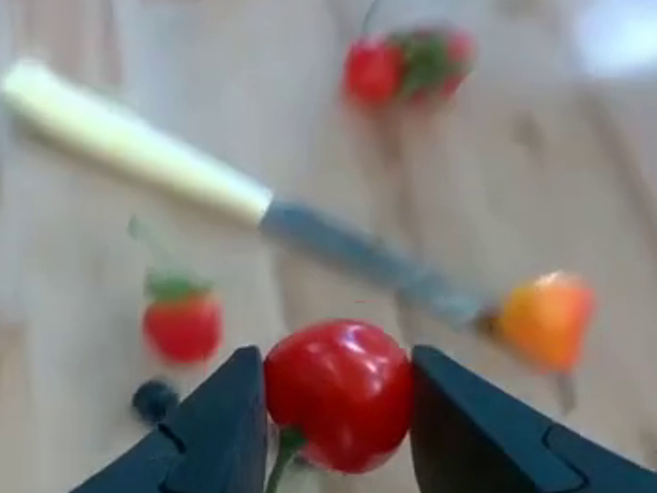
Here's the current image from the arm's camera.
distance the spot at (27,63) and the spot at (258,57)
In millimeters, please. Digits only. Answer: 95
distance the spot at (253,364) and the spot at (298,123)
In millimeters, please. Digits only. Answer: 176
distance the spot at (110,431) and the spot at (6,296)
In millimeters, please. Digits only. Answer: 59
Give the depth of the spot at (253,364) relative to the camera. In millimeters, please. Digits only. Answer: 96
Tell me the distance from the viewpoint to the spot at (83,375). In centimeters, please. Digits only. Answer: 19
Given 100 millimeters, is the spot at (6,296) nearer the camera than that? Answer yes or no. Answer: No
